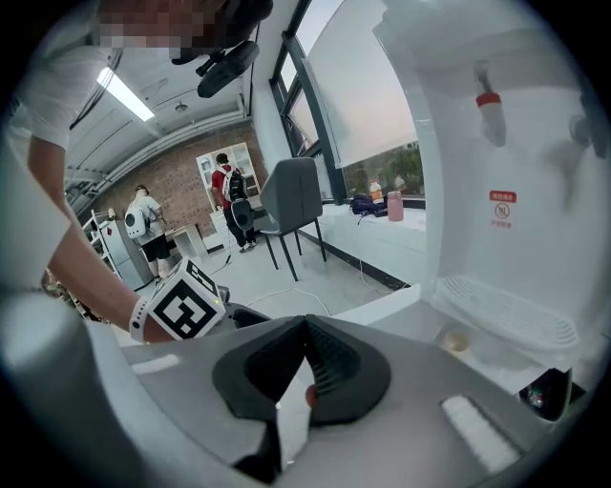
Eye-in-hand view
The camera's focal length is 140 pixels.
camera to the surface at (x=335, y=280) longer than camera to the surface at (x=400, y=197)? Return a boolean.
true

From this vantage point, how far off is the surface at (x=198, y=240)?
about 249.8 cm

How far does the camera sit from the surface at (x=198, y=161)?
about 214.1 cm

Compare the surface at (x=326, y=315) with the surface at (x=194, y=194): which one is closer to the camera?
the surface at (x=326, y=315)

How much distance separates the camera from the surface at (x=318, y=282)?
about 100.9 cm

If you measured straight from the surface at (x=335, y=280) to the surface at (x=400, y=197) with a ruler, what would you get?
about 65.2 cm

